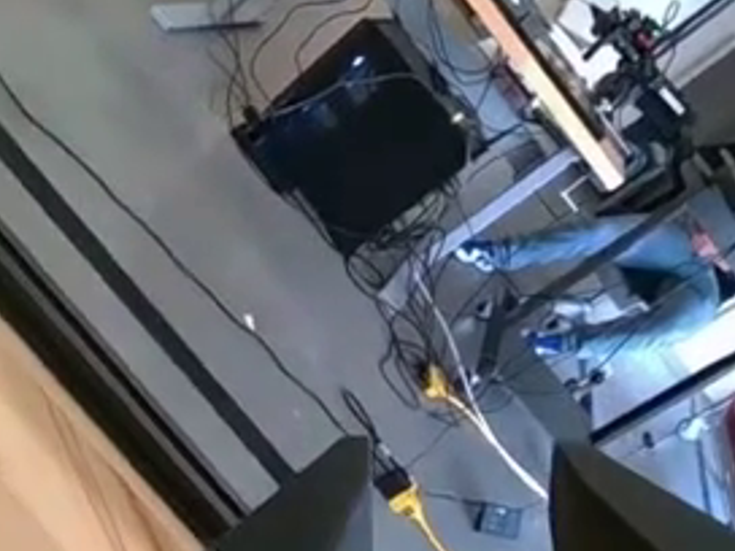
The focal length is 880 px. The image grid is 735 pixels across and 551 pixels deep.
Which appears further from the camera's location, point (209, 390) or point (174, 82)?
point (174, 82)

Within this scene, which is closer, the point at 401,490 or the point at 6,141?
the point at 6,141

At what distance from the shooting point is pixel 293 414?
1.875 metres

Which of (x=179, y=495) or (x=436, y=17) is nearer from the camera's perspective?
(x=179, y=495)

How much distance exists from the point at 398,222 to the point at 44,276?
2144 mm

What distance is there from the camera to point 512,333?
2.846 metres

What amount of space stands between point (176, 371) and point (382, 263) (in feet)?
3.471

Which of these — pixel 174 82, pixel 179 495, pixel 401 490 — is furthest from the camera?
pixel 174 82

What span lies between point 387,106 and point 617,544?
2303 millimetres

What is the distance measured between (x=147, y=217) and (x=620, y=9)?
1658 millimetres

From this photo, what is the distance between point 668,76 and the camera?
2678 mm

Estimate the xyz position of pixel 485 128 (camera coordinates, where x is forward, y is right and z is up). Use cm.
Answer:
(247.1, 32.9, 40.8)

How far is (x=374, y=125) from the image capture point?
7.747 ft

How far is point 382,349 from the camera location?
2.365 metres

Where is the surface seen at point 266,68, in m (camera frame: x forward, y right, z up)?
(2.734, -0.308, 0.630)

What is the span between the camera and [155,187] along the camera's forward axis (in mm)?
1979

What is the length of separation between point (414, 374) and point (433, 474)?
331 mm

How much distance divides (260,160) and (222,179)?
24.2 centimetres

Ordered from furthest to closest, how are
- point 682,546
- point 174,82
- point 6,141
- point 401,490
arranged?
1. point 174,82
2. point 401,490
3. point 6,141
4. point 682,546

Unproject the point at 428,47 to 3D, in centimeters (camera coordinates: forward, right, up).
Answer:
(250.4, 17.2, 63.9)

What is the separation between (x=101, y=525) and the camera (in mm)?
370

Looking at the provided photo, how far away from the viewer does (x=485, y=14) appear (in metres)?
2.257

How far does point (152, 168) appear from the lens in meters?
2.014
